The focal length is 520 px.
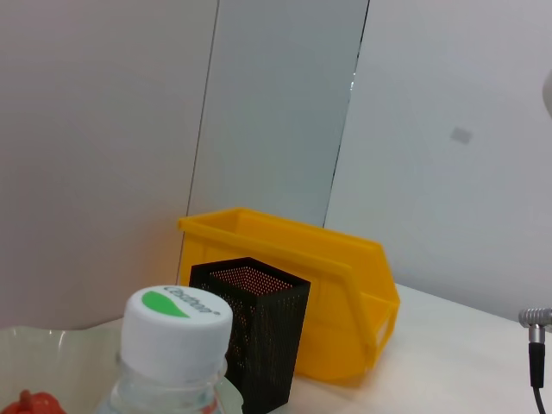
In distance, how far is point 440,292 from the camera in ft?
3.016

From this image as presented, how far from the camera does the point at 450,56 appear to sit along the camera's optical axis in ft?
2.873

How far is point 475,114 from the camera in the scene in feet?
2.856

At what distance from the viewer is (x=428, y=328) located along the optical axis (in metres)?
0.712

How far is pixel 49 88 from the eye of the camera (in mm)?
427

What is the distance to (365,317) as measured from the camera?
470mm

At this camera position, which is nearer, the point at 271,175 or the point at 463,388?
the point at 463,388

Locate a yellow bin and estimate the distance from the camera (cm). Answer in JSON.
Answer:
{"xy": [336, 285], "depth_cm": 47.4}

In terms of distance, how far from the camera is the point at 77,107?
0.453m

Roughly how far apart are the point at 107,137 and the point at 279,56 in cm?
31.0

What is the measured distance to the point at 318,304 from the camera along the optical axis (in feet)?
1.594

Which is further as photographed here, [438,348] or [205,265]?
[438,348]

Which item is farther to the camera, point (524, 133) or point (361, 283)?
point (524, 133)

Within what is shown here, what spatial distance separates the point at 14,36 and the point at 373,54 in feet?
2.181

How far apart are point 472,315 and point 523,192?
0.722 feet

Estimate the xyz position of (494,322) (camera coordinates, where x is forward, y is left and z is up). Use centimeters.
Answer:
(78.7, -33.3, -16.8)

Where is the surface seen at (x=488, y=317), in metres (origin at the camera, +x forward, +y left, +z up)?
(0.802, -0.330, -0.164)

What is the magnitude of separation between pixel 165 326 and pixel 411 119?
832 mm

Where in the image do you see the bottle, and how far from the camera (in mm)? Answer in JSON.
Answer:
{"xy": [178, 346], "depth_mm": 149}

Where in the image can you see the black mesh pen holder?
[259, 332]
